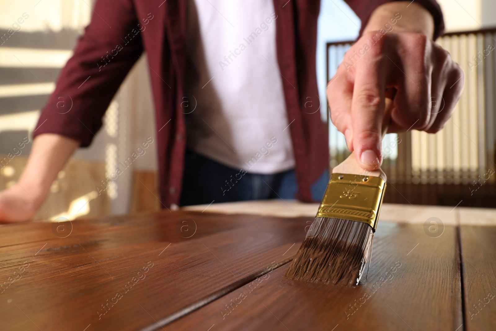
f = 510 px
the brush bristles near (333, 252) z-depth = 0.371 meters
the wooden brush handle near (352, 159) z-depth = 0.423 meters
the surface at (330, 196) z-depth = 0.399 meters
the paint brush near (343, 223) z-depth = 0.383 meters
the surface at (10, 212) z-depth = 0.633 meters
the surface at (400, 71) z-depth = 0.479 meters
